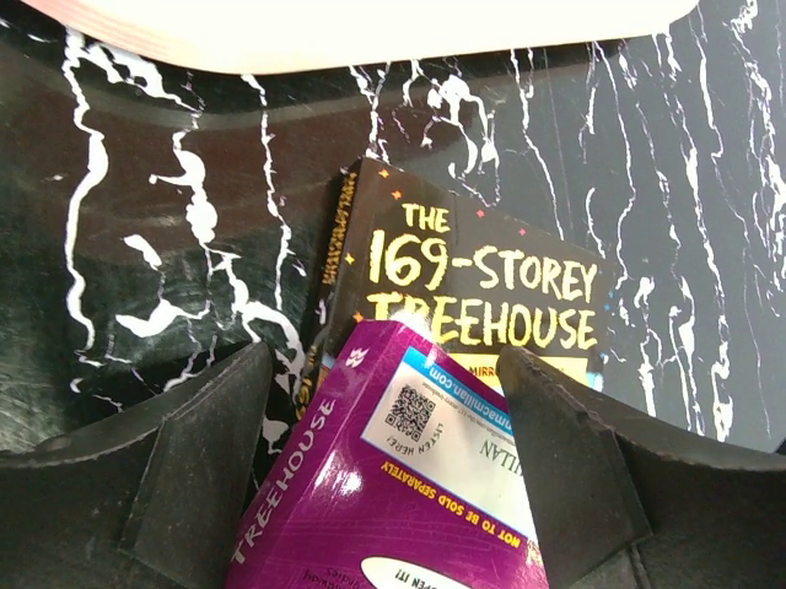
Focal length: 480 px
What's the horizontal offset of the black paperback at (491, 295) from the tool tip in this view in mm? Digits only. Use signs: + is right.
+38

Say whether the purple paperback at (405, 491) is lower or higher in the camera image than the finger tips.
lower

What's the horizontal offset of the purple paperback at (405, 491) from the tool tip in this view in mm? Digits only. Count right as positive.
+5

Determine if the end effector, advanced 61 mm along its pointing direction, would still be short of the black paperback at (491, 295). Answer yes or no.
no

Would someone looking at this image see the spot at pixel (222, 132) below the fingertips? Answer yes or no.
no

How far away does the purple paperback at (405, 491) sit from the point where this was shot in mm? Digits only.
127

